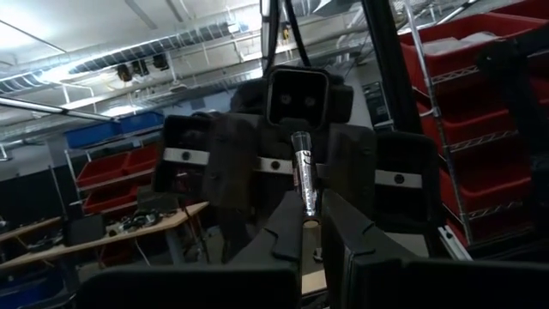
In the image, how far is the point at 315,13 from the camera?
3.624 m

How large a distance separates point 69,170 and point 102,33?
183.4 centimetres

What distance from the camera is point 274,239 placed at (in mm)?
67

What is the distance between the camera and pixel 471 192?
1.241 m

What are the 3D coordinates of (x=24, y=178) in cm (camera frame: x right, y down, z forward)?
(-316.1, 27.6, 344.8)

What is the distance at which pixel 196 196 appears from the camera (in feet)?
0.617

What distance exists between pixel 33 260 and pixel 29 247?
0.335 meters

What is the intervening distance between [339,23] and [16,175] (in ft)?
15.990

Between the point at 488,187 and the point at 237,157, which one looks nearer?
the point at 237,157

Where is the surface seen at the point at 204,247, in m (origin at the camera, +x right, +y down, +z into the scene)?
(-0.895, 1.129, 3.456)

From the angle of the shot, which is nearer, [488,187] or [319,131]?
[319,131]

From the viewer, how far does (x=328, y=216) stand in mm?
82

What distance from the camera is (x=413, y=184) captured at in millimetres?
176

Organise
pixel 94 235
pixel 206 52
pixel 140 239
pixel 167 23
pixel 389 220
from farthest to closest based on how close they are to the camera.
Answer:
pixel 206 52 → pixel 167 23 → pixel 140 239 → pixel 94 235 → pixel 389 220

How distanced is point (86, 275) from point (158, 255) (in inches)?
42.58

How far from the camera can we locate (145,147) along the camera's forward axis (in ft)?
11.496

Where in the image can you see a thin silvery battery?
(304, 172)

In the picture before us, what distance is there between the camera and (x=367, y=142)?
0.542 ft
